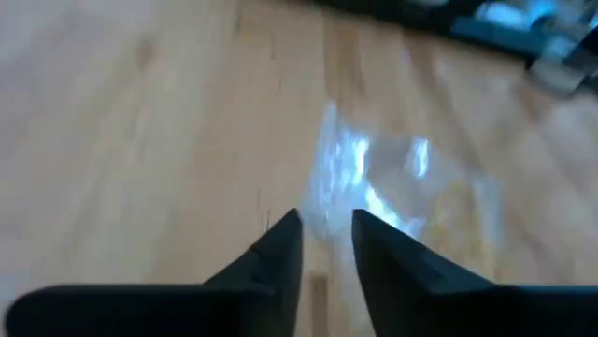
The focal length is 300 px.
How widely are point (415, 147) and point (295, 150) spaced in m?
0.093

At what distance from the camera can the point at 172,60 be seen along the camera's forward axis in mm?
221

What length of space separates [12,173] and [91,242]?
56mm

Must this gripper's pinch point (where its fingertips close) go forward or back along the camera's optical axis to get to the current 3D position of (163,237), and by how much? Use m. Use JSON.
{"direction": "forward", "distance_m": 0.032}

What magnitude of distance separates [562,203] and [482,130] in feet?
0.258

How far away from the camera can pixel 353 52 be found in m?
0.287

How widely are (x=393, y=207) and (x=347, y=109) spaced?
0.087m

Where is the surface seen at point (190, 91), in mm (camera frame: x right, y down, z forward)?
(-76, -55, 205)

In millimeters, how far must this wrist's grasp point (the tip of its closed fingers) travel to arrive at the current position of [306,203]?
62

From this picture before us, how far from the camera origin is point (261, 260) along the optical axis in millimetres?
67

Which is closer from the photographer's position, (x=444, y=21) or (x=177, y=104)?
(x=177, y=104)

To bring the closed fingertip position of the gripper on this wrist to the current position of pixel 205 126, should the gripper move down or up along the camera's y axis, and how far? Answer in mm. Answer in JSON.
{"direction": "up", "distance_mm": 47}

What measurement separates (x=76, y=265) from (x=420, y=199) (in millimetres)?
184

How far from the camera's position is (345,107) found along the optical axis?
234 mm

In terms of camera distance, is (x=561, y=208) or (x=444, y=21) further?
(x=444, y=21)

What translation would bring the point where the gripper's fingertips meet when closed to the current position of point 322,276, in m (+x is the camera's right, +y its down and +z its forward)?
(0.000, 0.032, 0.038)

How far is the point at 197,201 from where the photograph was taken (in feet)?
0.516

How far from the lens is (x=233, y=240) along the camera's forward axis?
149mm

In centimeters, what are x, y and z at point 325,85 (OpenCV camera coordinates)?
(1.9, -6.9, 24.4)

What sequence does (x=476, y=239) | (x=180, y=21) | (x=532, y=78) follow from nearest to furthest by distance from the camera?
(x=476, y=239) → (x=180, y=21) → (x=532, y=78)

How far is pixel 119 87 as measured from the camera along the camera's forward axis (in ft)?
0.633

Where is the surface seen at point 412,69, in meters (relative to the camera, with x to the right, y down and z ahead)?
(0.108, -0.099, 0.292)

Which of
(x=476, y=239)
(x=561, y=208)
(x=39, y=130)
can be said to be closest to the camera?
(x=39, y=130)

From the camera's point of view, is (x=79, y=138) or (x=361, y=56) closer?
(x=79, y=138)

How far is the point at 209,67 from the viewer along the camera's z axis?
0.225m

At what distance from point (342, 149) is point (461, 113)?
133mm

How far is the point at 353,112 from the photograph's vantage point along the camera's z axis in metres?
0.231
